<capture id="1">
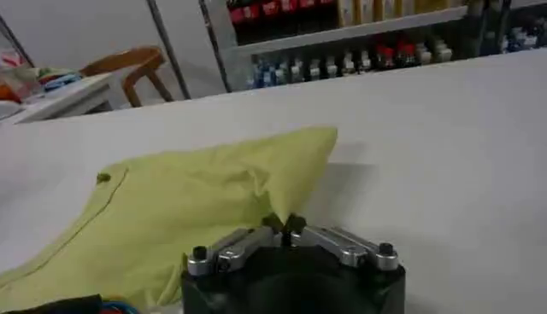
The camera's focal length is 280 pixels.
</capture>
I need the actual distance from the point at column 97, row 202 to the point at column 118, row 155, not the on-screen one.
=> 122 mm
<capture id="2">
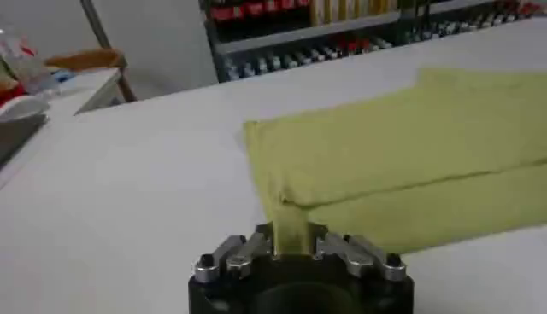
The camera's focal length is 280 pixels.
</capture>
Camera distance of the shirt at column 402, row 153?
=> 344 mm
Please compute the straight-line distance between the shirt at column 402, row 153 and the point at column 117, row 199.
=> 356 mm
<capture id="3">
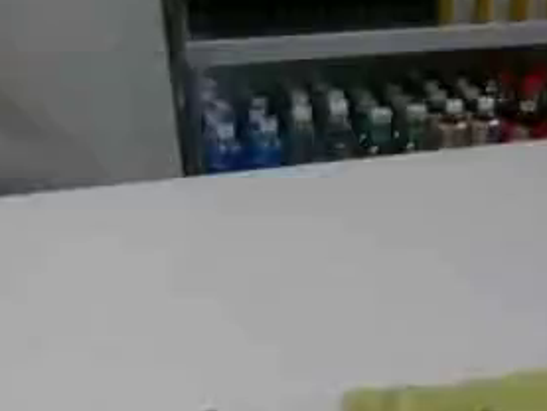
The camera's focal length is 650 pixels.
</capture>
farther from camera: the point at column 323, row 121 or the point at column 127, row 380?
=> The point at column 323, row 121
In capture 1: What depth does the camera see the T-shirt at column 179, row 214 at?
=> 260 mm
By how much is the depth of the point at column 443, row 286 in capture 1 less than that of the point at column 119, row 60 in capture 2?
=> 1138 mm
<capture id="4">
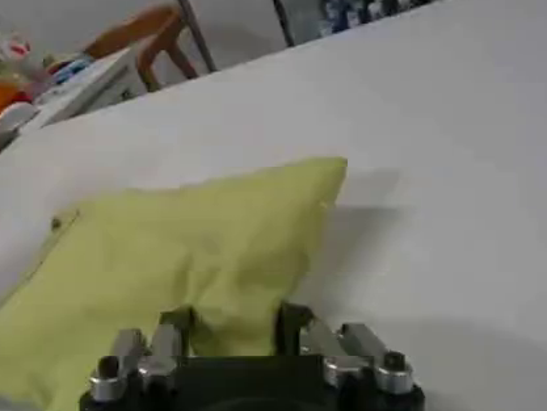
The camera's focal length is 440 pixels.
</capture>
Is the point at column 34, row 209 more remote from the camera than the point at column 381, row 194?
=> Yes
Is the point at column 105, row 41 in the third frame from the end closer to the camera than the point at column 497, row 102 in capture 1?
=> No
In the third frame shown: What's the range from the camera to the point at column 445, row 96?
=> 1297 mm
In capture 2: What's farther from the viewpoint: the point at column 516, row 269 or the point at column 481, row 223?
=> The point at column 481, row 223
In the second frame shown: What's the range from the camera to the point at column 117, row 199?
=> 351 mm
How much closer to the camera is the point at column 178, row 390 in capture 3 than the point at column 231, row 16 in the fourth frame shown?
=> 1638 mm
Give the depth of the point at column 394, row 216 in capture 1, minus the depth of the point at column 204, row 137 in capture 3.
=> -1058 mm
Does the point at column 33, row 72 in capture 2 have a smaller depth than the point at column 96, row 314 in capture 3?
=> No
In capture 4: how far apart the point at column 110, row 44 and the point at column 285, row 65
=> 1520 mm
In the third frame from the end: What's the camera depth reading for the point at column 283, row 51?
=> 1547 mm
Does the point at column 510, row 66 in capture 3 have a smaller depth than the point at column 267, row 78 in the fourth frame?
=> No
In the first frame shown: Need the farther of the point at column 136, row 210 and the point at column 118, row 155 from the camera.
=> The point at column 118, row 155
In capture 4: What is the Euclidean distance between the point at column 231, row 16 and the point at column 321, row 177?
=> 1830 mm
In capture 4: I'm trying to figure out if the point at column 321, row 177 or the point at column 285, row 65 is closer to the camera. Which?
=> The point at column 321, row 177
